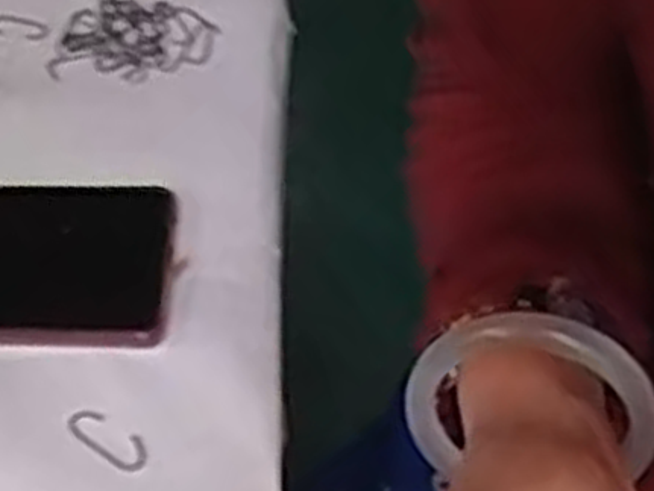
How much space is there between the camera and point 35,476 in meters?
0.46

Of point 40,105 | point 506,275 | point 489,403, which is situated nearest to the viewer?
point 489,403

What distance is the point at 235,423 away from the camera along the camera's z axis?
0.47 m

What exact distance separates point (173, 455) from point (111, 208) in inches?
4.58

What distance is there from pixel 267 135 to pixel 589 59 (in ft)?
0.72

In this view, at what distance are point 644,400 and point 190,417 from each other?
8.30 inches

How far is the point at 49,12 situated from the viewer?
59.5 cm

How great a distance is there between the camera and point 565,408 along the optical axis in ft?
0.92

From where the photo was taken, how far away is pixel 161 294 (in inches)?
19.51

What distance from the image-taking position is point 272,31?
590 millimetres

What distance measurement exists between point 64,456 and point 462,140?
20.0 cm

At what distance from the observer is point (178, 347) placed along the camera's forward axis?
0.49m

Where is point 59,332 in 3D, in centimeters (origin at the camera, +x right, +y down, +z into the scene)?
(-11.1, 3.6, 48.5)

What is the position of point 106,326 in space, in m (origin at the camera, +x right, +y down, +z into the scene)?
(-0.092, 0.034, 0.488)

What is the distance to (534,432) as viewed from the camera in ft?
0.89

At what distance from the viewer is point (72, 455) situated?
1.515 ft

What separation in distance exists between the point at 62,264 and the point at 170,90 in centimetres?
11.4

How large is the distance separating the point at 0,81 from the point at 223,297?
0.17m

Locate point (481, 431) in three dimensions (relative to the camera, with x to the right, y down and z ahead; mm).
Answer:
(36, 44, 283)

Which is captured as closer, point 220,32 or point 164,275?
point 164,275

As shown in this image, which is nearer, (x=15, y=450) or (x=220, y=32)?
(x=15, y=450)

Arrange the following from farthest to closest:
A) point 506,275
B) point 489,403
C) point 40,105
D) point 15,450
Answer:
point 40,105
point 15,450
point 506,275
point 489,403
